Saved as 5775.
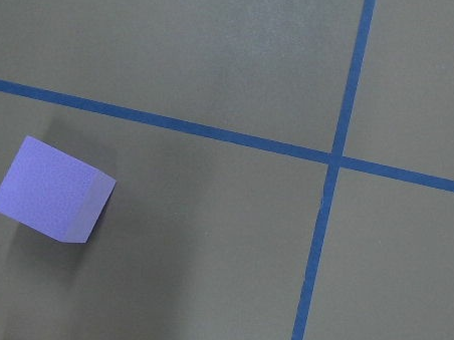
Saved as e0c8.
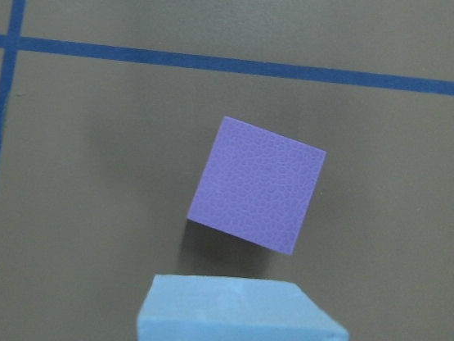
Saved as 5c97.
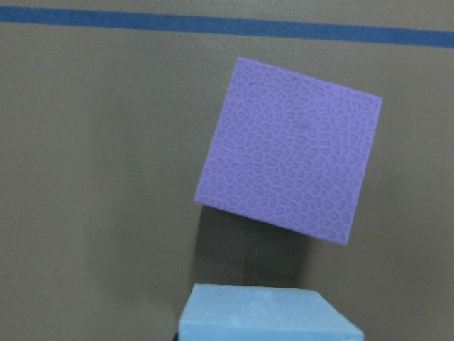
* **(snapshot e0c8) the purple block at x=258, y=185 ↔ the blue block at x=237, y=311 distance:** 4.1 inches.
